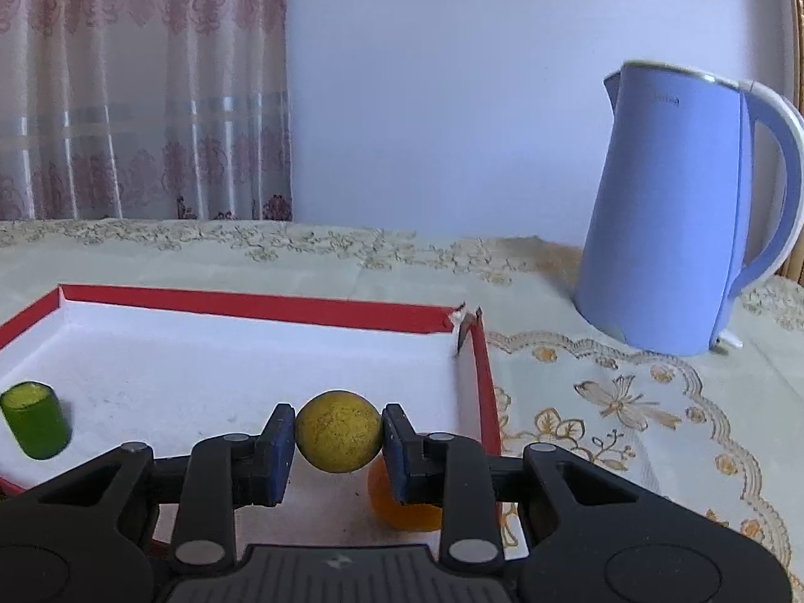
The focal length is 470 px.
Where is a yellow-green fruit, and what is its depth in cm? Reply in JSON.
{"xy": [340, 430], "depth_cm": 12.9}
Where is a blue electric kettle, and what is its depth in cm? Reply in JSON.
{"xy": [664, 273], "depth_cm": 29.9}
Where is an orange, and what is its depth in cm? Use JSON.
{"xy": [402, 517], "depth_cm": 17.3}
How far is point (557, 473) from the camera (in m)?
0.076
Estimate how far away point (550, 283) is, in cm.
43.1
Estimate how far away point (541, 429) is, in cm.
24.4
